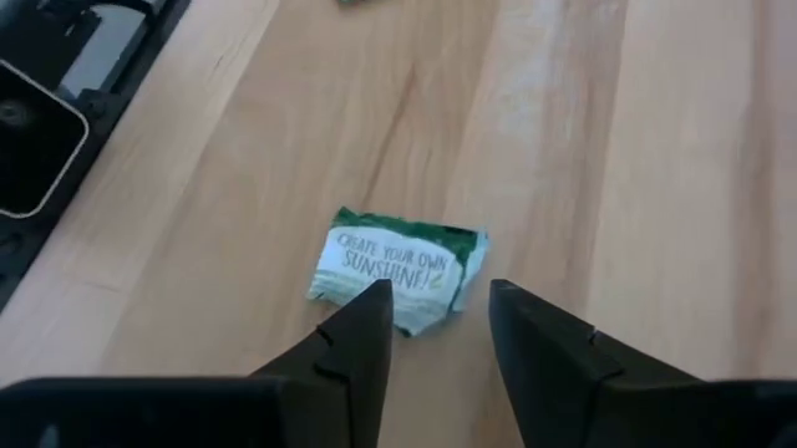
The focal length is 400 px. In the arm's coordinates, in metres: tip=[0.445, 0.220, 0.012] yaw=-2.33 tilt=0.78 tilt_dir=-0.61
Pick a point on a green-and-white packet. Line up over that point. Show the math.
Green-and-white packet: pixel (395, 264)
Going straight down, the gripper lands at: (442, 303)
Gap right in the picture ≈ -0.014 m
Gap up in the picture ≈ 0.013 m
Picture right, in the arm's axes = (cos(yaw), sin(yaw)) = (cos(-2.33), sin(-2.33)) = (-0.688, -0.725)
Picture up, in the arm's axes = (-sin(yaw), cos(yaw)) = (0.725, -0.688)
Move = gap right × picture right + gap up × picture up = -0.014 × (-0.688, -0.725) + 0.013 × (0.725, -0.688) = (0.019, 0.001) m
Target = tip + move = (0.445, 0.220) + (0.019, 0.001) = (0.464, 0.221) m
Length of the move = √(0.019² + 0.001²) = 0.019 m
Lined up to begin with (within 0.02 m)? 0.019 < 0.02, so yes
